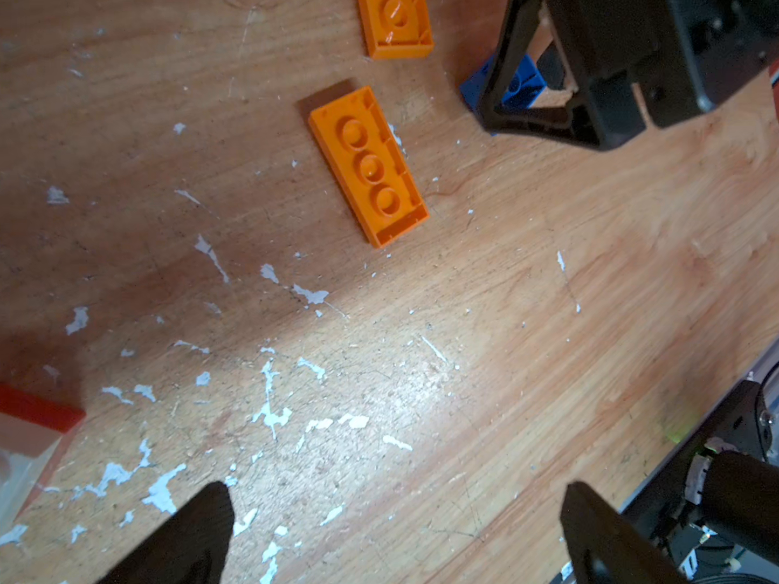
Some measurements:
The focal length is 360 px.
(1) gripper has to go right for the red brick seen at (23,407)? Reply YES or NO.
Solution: NO
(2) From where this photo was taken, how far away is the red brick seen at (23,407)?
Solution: Somewhere near 13.0 centimeters.
